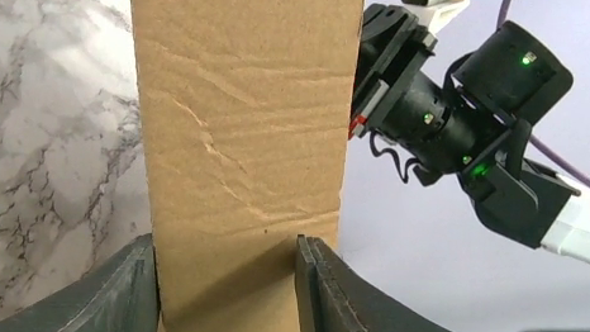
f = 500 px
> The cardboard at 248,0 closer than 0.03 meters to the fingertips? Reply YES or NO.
NO.
